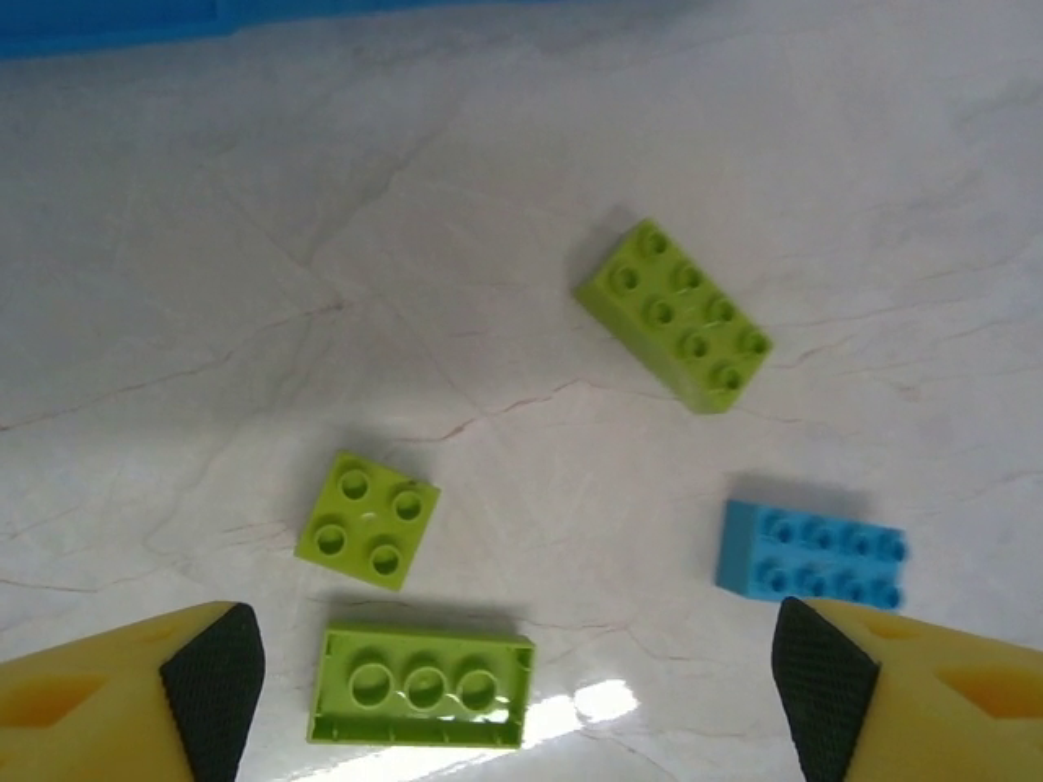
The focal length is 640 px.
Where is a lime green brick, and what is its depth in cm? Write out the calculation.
Pixel: (370, 514)
Endpoints: (345, 574), (389, 469)
Size in the image = √((389 − 345)² + (574 − 469)²) = 114 px
True size ≈ 3.1 cm
Depth = focal length × true size / size in the image = 640 × 3.1 / 114 = 17.4 cm
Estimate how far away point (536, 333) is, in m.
0.216
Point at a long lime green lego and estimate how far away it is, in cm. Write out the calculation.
Pixel: (657, 302)
Endpoints: (611, 256), (742, 386)
Size in the image = √((742 − 611)² + (386 − 256)²) = 185 px
True size ≈ 6.1 cm
Depth = focal length × true size / size in the image = 640 × 6.1 / 185 = 21.1 cm
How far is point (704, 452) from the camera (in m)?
0.231
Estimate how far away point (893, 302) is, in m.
0.259
